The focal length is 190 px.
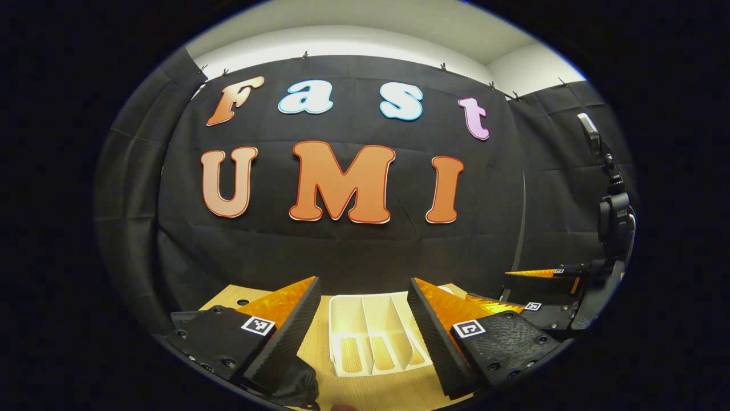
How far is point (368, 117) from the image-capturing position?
25.41 inches

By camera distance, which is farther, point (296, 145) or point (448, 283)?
point (448, 283)

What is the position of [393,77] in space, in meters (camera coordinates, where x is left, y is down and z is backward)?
(-0.143, -0.703, -0.645)

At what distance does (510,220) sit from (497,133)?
0.547 m

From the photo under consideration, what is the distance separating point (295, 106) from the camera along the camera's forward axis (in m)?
0.611

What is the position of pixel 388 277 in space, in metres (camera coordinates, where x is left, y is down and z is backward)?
(-0.109, 0.329, -0.722)

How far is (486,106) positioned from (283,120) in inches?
42.14

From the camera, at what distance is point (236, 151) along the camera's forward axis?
0.597 metres

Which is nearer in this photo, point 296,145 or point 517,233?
point 296,145

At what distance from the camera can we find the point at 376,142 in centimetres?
65.4

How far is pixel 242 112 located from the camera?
0.586m

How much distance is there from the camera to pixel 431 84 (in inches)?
26.20

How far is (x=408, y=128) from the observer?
2.179ft

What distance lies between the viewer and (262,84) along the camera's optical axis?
22.90 inches

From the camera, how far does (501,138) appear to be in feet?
2.376

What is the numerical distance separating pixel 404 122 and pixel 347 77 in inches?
14.35

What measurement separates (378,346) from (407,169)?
713 mm

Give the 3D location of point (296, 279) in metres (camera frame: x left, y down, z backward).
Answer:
(0.280, 0.339, -0.679)

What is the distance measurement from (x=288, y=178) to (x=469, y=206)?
770mm

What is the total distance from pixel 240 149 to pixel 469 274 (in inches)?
48.90
